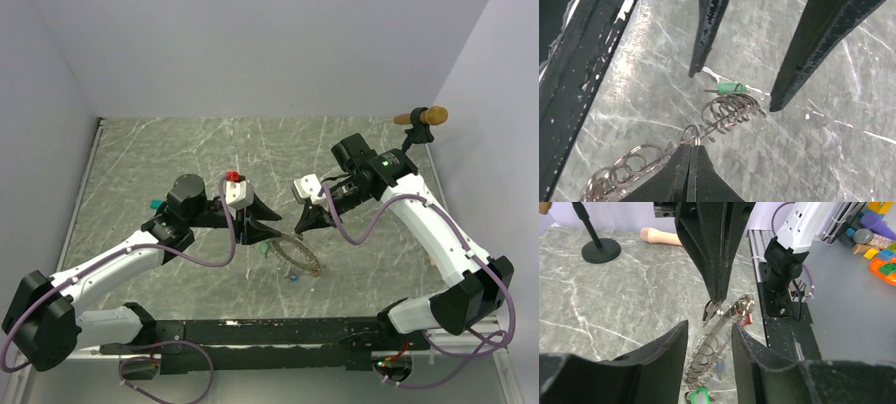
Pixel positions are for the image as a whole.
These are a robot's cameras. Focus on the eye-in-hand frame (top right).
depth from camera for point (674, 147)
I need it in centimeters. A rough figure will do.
38cm
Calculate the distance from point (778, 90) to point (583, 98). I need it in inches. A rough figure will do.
12in
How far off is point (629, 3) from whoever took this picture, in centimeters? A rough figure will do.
41cm
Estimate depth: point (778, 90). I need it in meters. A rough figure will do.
0.16m
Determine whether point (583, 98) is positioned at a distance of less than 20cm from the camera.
Nope
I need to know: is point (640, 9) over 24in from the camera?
Nope
